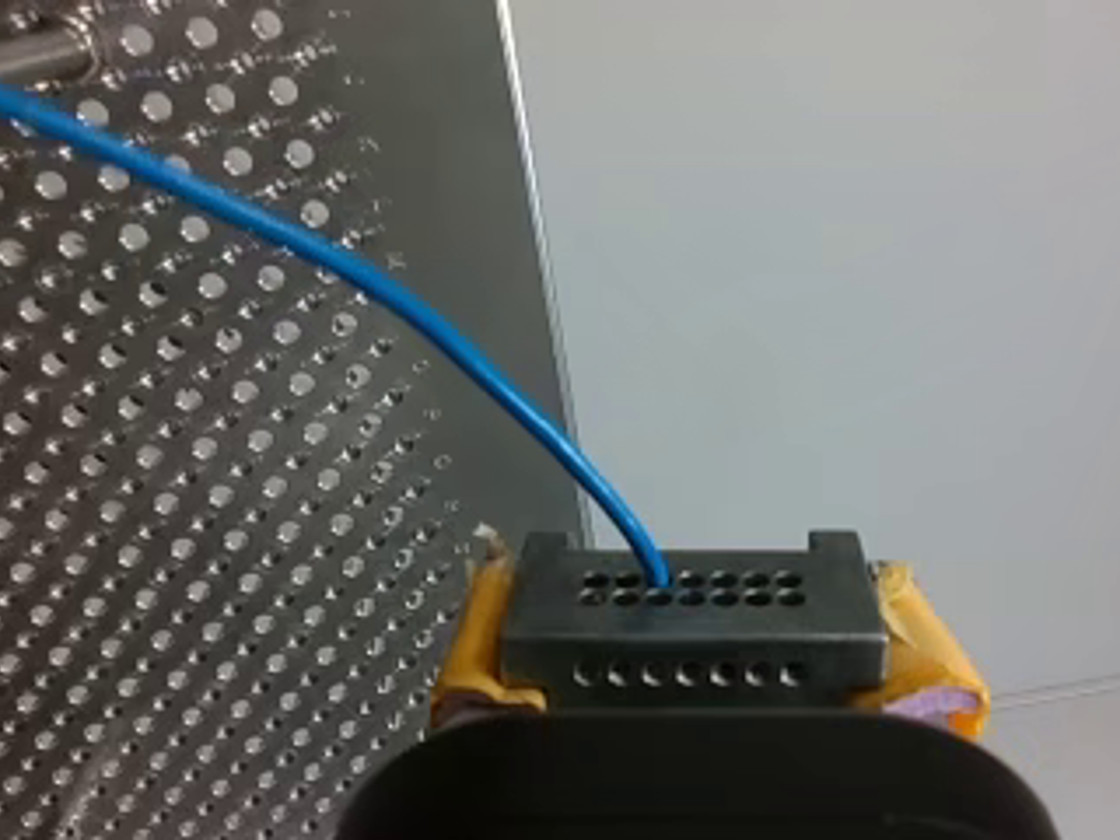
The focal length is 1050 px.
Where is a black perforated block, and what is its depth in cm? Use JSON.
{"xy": [698, 607], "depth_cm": 11.5}
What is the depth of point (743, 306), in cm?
100.9
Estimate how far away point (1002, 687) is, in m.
1.382
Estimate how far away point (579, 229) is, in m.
0.919
